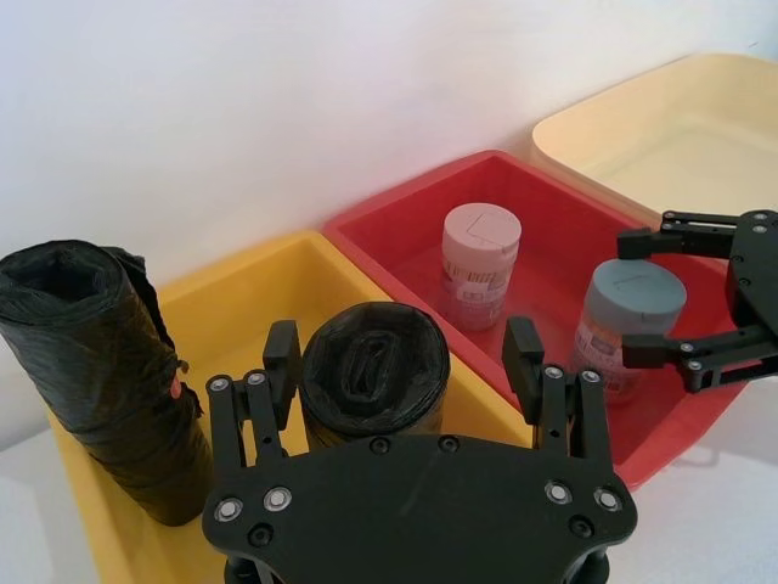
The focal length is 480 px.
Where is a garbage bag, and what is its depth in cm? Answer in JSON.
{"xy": [371, 372], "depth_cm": 13.4}
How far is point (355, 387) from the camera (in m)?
0.13
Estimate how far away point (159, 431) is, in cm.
21.0
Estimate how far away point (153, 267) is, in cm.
28.8
